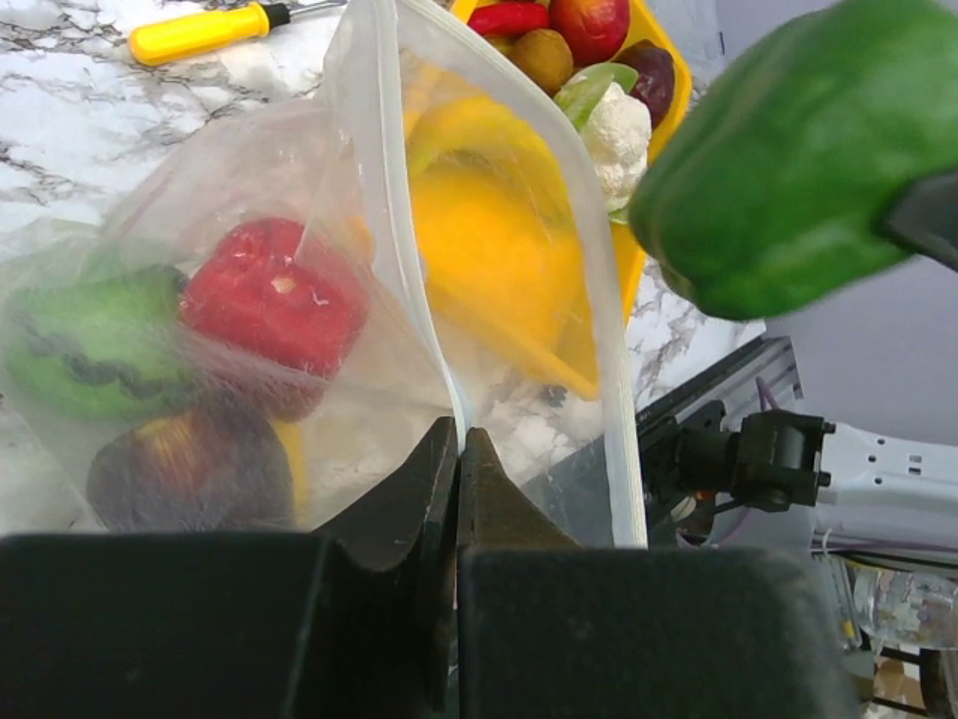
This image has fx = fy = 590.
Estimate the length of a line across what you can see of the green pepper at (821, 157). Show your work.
Real size ≈ 6.0 cm
Edges: (717, 81), (889, 207)
Size in pixels = √((889 − 717)² + (207 − 81)²) = 213 px
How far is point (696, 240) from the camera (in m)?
0.164
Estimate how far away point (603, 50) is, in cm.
50.7
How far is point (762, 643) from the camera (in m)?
0.030
